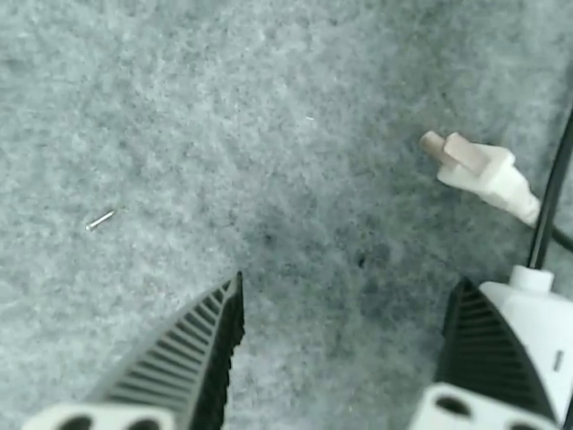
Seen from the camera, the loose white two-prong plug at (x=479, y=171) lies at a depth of 11.9cm.
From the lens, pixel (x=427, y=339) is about 14.3cm away.
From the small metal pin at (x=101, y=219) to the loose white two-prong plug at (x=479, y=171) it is 11.6cm.
